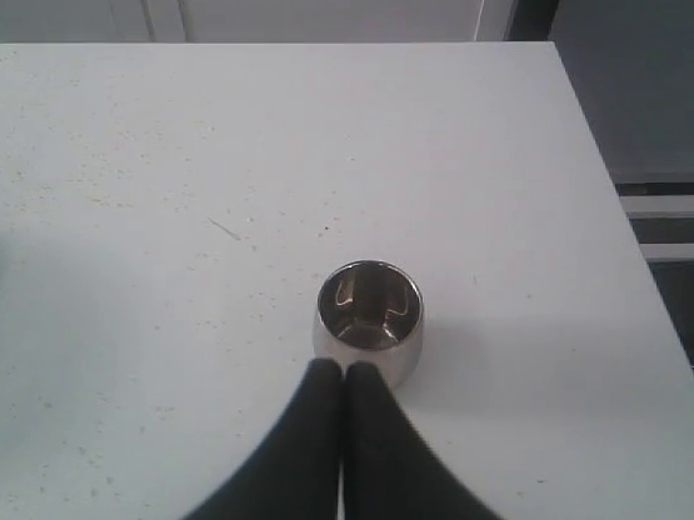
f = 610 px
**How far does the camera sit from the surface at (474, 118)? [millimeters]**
603mm

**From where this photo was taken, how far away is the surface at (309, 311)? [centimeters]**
46.9cm

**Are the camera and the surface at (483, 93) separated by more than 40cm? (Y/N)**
Y

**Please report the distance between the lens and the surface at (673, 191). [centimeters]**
129.6cm

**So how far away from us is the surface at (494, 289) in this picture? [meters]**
0.483m

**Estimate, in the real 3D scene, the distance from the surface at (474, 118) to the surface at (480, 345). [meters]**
0.253m

